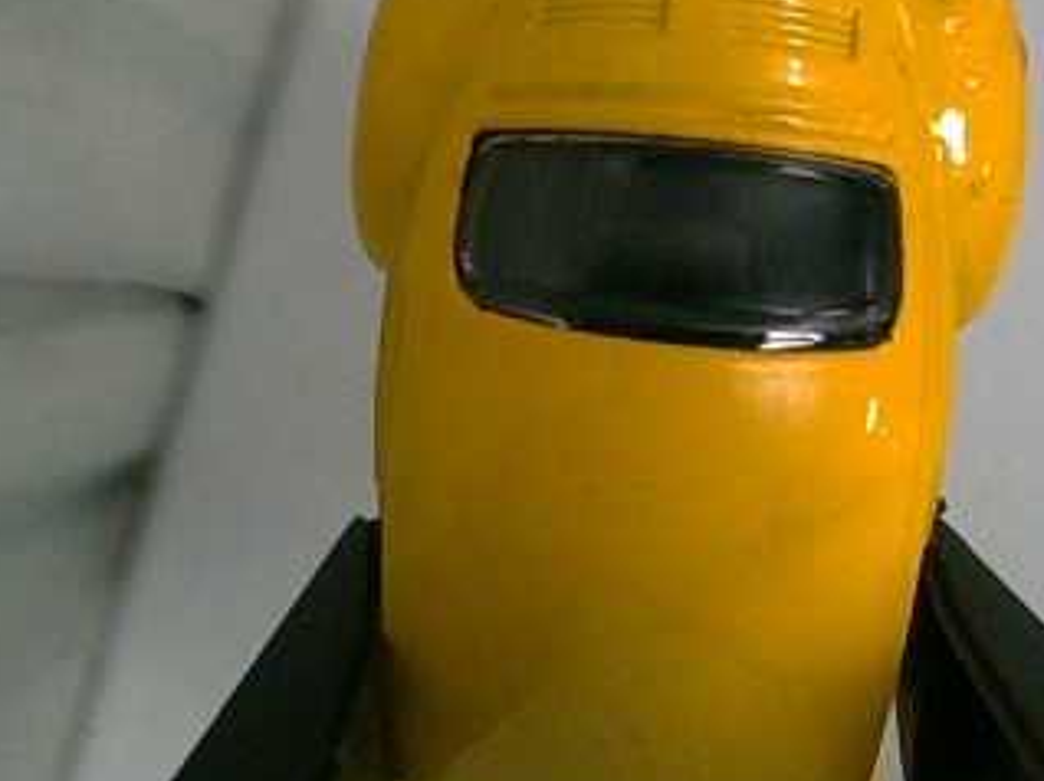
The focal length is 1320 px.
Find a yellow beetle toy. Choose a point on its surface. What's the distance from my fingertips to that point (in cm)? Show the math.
Where the fingertips would meet: pixel (613, 534), depth ≈ 10.2 cm
Yellow beetle toy: pixel (681, 342), depth ≈ 7.8 cm
Ahead = object depth - fingertip depth = 7.8 - 10.2 = -2.4 cm
Right of the fingertips ≈ 0.2 cm
Down from the fingertips ≈ -1.6 cm
Distance = √(ahead² + right² + down²) = √((-2.4)² + 0.2² + (-1.6)²) = 2.9 cm
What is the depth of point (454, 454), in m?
0.081
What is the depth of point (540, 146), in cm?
8.1
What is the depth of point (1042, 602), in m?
0.257
